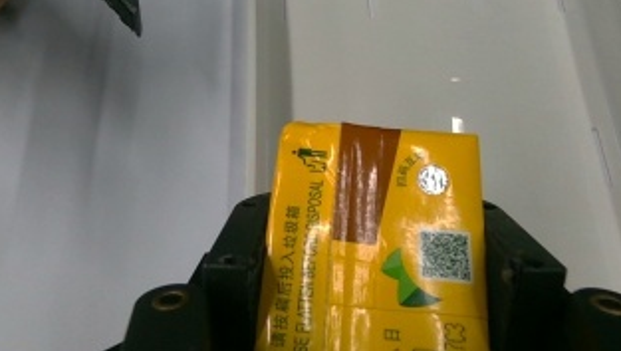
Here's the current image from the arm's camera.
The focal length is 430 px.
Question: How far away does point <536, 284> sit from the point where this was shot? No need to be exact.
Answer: 0.07 meters.

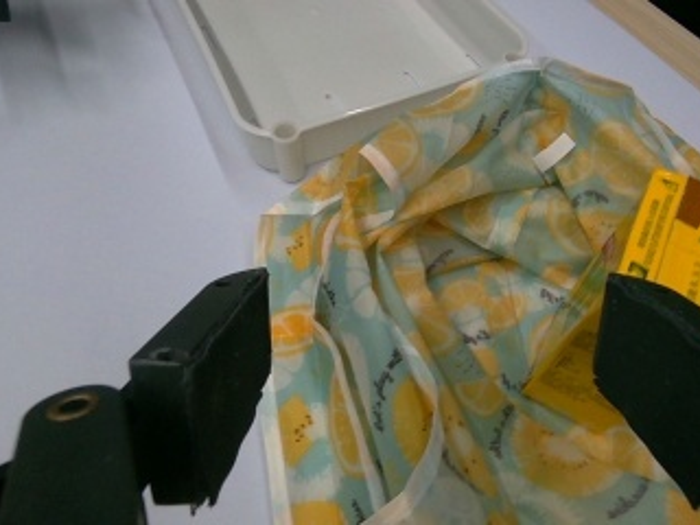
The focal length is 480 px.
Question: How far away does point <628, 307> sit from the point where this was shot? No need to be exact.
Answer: 0.08 meters.

